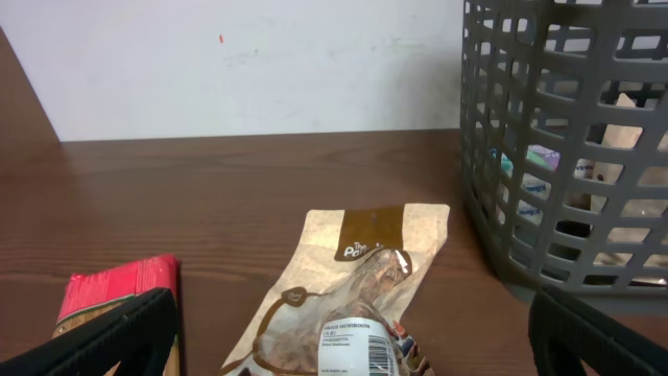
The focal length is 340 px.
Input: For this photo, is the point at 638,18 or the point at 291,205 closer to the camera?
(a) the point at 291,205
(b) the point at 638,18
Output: b
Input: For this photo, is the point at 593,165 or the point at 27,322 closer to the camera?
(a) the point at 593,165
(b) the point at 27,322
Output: a
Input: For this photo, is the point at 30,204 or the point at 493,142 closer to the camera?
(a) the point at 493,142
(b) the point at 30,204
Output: a
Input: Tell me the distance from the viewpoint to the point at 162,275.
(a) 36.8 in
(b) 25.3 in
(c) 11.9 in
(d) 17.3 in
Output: c
